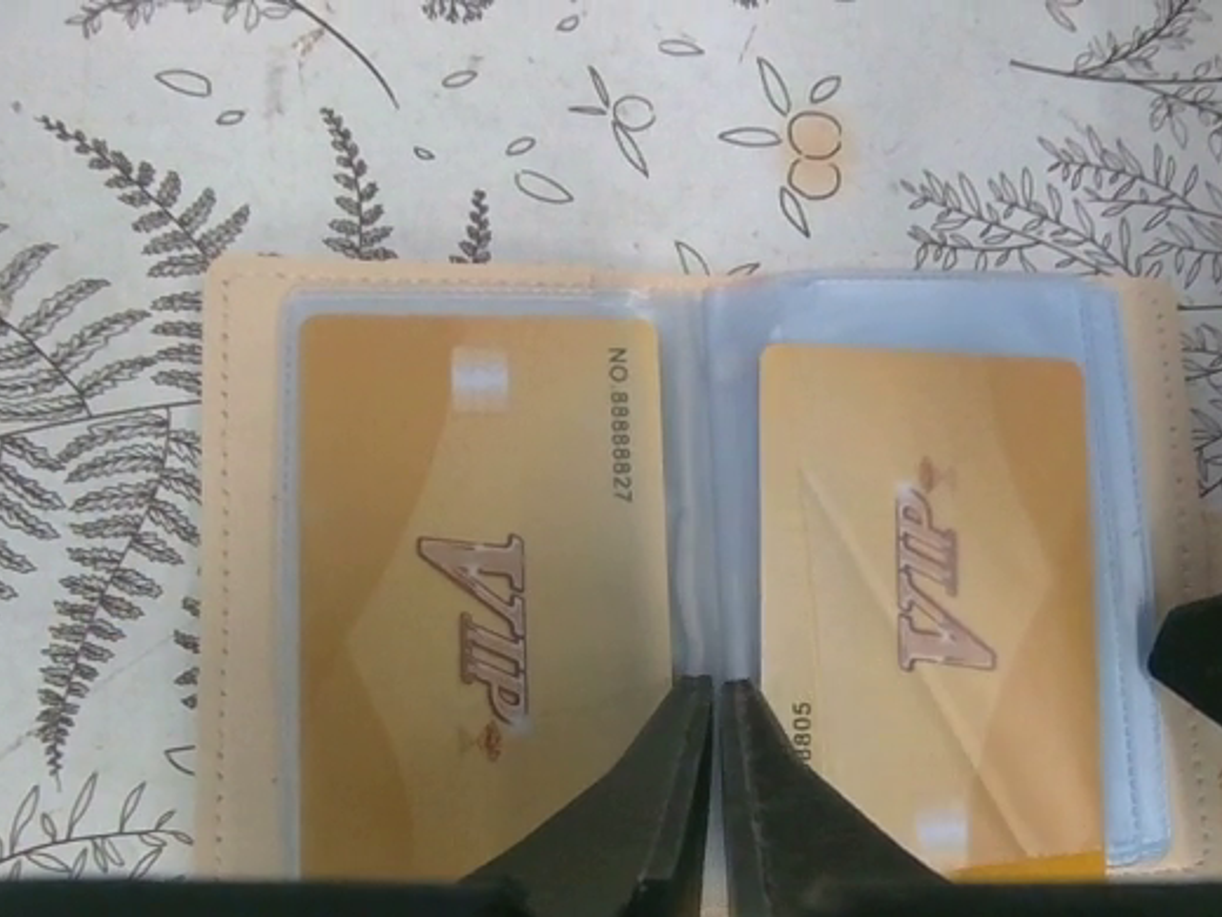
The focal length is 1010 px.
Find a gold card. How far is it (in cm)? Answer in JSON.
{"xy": [482, 492], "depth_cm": 15.2}
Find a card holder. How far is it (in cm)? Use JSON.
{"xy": [1173, 553], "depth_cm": 17.0}
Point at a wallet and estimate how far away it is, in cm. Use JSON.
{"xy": [579, 483], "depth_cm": 15.4}
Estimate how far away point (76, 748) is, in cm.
14.8
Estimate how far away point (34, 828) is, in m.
0.146
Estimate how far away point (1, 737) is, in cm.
14.7
